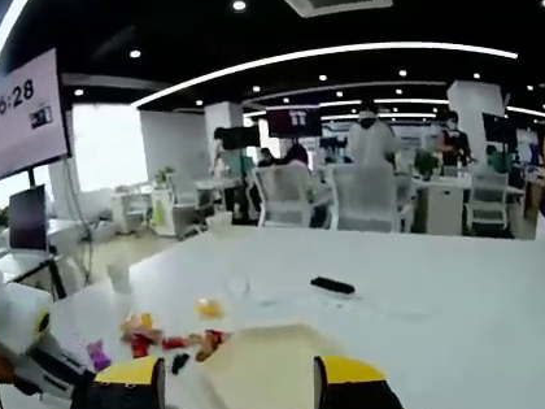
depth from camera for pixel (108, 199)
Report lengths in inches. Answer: The camera is 184.2 in from pixel (108, 199).
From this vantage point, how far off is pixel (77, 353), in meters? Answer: I'd say 0.384 m.
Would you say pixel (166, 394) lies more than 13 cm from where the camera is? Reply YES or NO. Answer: YES
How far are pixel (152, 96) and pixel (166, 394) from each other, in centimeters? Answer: It's about 575.4 cm.
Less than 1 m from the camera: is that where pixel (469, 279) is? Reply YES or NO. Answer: YES
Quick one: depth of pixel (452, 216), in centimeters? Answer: 238.5 cm from the camera.
